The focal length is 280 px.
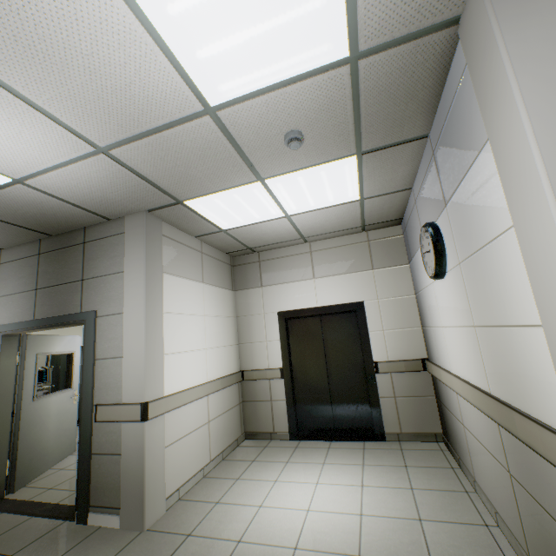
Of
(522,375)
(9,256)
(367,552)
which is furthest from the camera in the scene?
(9,256)

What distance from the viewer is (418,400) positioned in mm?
4129

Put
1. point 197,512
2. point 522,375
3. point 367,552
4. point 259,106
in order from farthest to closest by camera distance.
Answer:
point 197,512
point 367,552
point 259,106
point 522,375

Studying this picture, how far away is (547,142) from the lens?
3.66 ft

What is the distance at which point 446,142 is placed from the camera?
2086 millimetres

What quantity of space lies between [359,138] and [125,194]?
7.84 ft

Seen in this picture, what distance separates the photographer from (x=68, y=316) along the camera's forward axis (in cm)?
339

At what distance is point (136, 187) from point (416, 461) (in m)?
4.54

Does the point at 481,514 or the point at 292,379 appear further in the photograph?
the point at 292,379

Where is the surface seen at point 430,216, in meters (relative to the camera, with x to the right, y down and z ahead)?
(1.55, -0.62, 2.83)

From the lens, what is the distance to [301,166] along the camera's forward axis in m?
2.74

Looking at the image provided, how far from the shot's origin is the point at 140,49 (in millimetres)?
1531

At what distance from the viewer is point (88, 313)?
3.30 meters

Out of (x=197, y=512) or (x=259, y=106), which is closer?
(x=259, y=106)

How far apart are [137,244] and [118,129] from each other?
4.80ft

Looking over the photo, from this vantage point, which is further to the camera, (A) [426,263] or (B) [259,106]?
(A) [426,263]

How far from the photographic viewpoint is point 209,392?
13.0ft

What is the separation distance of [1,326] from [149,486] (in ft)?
9.82

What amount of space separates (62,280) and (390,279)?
469cm

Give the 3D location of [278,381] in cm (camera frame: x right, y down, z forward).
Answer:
(1, 180, 481)

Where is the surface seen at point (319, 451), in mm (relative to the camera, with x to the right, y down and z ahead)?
(599, 2516, 4035)

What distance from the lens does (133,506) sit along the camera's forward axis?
2711mm

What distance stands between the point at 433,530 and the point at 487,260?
7.42ft
